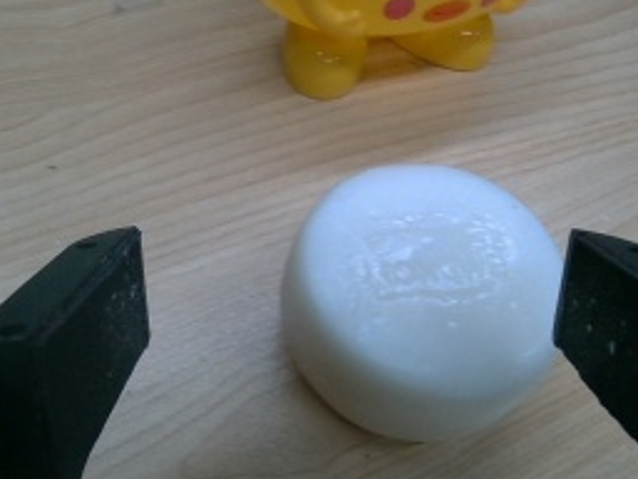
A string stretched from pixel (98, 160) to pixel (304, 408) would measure 10 cm.
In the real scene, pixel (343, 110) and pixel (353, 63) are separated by 2 cm, point to point.
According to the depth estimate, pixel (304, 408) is 14 cm from the camera.
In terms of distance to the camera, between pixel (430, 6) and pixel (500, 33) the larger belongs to pixel (500, 33).
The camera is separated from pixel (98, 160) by 17 cm.
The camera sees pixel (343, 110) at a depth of 20 cm.
